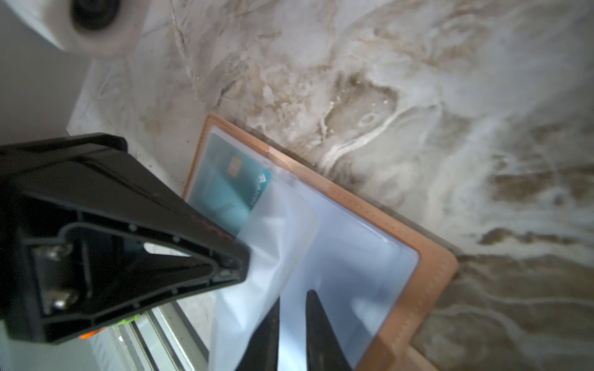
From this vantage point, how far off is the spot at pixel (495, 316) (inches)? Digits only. 3.0
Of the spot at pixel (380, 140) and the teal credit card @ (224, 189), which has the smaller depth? spot at pixel (380, 140)
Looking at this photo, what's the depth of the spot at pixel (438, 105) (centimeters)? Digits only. 8.8
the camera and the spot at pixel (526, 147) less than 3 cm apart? No
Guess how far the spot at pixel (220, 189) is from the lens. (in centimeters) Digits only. 13.3
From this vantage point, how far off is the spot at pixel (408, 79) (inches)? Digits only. 3.7
